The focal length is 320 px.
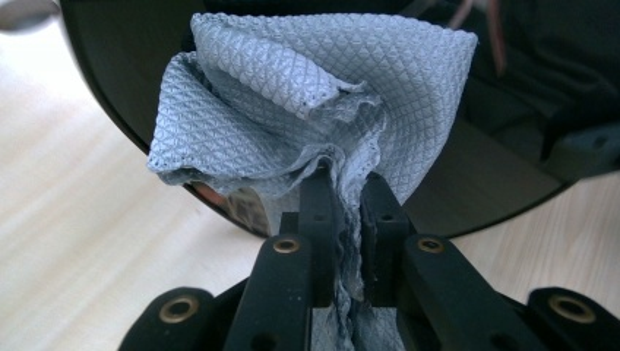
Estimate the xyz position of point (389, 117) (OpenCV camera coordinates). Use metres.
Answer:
(0.023, -0.017, 0.093)

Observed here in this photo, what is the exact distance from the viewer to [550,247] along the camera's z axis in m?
0.207

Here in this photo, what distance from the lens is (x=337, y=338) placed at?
3.48 inches

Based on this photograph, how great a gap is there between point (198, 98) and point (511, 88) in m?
0.105

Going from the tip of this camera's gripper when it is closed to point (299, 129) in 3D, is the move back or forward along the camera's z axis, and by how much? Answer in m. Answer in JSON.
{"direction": "back", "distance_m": 0.018}

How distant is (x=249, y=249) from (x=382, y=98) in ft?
0.437

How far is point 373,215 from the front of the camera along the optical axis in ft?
0.254

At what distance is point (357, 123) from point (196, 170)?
4.8 cm

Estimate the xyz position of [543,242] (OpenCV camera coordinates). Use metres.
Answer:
(0.154, 0.044, 0.208)

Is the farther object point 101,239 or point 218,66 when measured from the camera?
point 101,239

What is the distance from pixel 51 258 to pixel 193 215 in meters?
0.080

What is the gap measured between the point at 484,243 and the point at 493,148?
9.7cm

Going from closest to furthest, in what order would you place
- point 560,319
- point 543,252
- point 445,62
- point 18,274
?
point 560,319
point 445,62
point 18,274
point 543,252

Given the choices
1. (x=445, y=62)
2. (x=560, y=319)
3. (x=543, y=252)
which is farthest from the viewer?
(x=543, y=252)

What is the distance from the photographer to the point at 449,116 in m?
0.088

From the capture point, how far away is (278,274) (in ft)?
0.200

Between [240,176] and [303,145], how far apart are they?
0.071 ft

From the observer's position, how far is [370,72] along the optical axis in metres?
0.084

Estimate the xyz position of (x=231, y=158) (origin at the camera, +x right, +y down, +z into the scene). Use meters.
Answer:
(-0.022, -0.005, 0.090)

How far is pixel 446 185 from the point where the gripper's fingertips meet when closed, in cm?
7.2

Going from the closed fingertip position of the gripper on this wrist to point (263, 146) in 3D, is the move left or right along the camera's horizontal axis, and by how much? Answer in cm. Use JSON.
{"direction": "left", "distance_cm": 2.3}

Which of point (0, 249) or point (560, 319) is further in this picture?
point (0, 249)

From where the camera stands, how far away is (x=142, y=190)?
0.658ft

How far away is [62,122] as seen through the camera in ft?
0.712

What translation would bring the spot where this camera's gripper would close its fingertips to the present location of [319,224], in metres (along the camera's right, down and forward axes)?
(-0.007, 0.004, -0.038)

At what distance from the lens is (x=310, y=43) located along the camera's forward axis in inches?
3.21

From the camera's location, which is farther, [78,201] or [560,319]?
[78,201]
